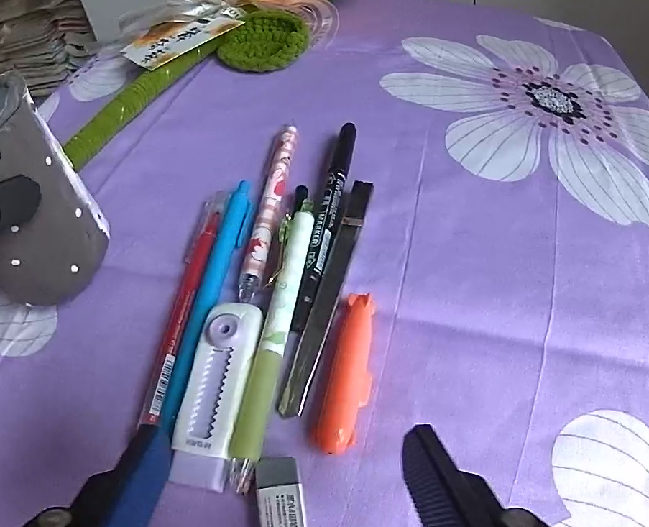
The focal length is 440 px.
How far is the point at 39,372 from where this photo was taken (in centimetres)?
18.2

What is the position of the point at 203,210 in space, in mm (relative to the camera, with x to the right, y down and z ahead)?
(-67, -31, 240)

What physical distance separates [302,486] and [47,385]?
0.132m

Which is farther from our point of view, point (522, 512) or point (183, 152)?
point (183, 152)

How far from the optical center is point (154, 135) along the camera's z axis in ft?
0.973

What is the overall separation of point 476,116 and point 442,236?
4.74 inches

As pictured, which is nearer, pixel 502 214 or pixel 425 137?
pixel 502 214

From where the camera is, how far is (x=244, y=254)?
0.707 ft

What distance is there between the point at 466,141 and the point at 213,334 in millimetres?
194

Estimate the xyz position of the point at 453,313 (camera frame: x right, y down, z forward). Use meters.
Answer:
(0.057, 0.021, 0.187)

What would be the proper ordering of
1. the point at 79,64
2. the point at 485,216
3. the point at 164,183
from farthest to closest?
the point at 79,64, the point at 164,183, the point at 485,216

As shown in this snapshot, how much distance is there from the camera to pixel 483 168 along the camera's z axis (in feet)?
0.809

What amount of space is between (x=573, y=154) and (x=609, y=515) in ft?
0.714

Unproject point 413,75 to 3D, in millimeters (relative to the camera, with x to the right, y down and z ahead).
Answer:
(71, -147, 319)

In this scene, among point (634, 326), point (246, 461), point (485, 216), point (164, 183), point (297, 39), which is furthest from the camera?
point (297, 39)

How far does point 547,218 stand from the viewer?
22.0cm

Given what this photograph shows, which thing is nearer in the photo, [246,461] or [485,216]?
[246,461]

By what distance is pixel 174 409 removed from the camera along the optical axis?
0.160m

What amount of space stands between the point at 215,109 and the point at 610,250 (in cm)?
27.5

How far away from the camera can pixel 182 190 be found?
25.3 centimetres

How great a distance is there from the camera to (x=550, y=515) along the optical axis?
0.129 meters

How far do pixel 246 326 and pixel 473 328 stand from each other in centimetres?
9.6

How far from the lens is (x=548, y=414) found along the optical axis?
15.5 centimetres
